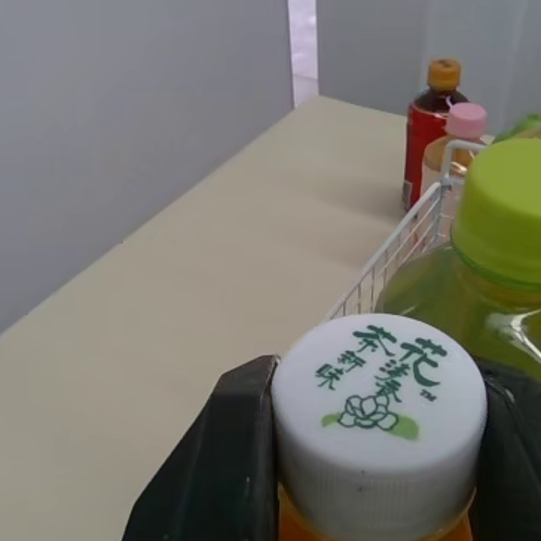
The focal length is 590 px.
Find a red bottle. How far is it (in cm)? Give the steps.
Position in the image: (430, 107)
Edges: (404, 176), (457, 61)
Span in the image = √((457 − 404)² + (176 − 61)²) = 127 px
Physical span ≈ 11.0 cm
Depth = focal length × physical span / span in the image = 590 × 11.0 / 127 = 51.1 cm
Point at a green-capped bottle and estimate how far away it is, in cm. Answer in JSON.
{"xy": [510, 289], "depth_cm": 11.0}
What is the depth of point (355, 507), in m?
0.075
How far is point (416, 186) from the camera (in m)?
0.552
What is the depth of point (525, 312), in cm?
11.6
